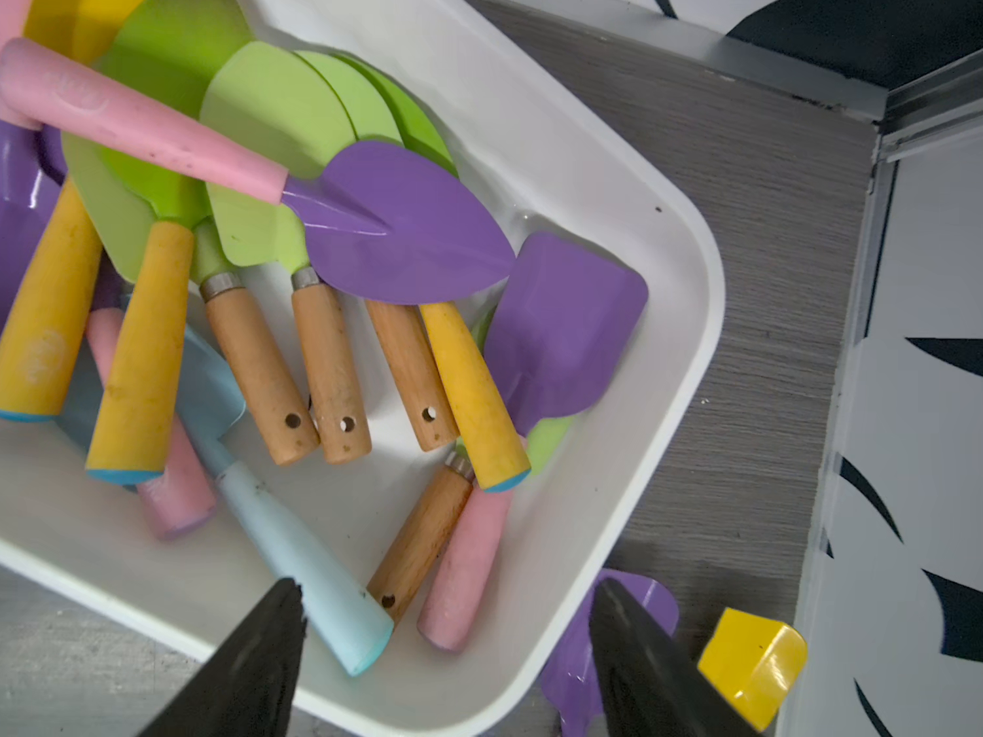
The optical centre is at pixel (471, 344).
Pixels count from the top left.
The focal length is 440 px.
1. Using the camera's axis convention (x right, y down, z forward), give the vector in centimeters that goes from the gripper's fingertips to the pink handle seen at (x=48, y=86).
(-15.2, -14.1, 6.8)
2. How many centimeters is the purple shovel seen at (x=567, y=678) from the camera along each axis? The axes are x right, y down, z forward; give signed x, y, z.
(6.5, 17.8, 25.3)
